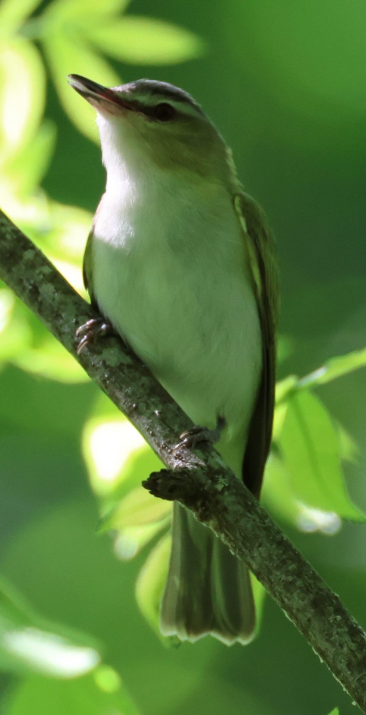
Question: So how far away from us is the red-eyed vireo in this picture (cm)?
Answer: approximately 25.7 cm

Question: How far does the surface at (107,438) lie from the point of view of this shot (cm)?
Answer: approximately 21.0 cm

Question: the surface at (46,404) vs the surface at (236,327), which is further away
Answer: the surface at (46,404)

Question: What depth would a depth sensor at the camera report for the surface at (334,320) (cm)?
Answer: approximately 33.9 cm

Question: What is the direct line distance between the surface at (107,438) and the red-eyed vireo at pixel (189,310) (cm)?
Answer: approximately 5.5 cm

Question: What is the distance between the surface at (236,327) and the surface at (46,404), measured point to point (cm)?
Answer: approximately 8.9 cm

